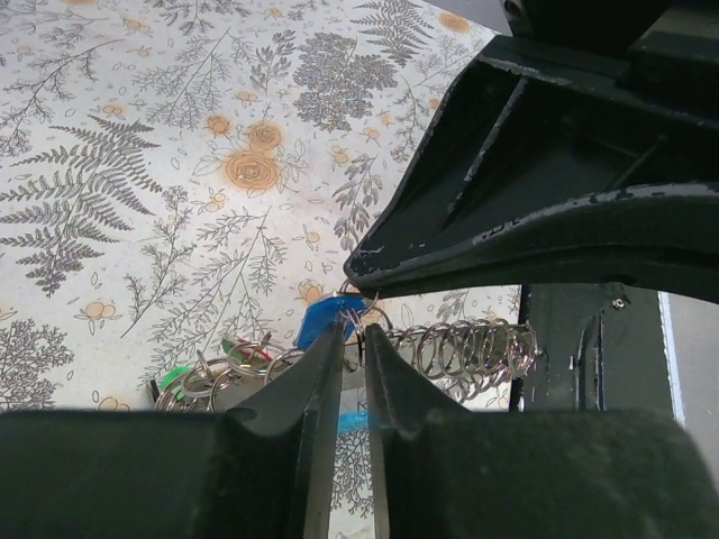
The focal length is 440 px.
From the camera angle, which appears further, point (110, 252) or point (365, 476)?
point (110, 252)

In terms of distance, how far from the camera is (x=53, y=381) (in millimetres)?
236

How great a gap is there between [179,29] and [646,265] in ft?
1.491

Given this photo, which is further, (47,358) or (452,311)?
(452,311)

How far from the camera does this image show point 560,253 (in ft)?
0.369

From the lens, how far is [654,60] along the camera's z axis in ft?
0.279

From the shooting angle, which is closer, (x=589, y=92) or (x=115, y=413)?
(x=115, y=413)

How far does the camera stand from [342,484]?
0.243 metres

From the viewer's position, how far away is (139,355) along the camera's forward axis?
0.833ft

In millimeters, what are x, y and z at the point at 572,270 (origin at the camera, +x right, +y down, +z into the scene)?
(56, -1, 117)

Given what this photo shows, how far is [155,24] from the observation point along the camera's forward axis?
0.408 m

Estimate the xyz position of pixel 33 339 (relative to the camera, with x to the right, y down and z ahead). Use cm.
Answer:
(-18.6, 3.7, 24.5)

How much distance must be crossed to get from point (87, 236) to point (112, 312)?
0.197 ft

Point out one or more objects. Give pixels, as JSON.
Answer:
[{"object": "blue plastic tag", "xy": [328, 318]}]

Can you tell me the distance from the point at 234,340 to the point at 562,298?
25.2 centimetres

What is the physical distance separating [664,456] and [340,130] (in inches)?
15.30

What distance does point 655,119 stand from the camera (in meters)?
0.090

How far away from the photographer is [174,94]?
1.204ft
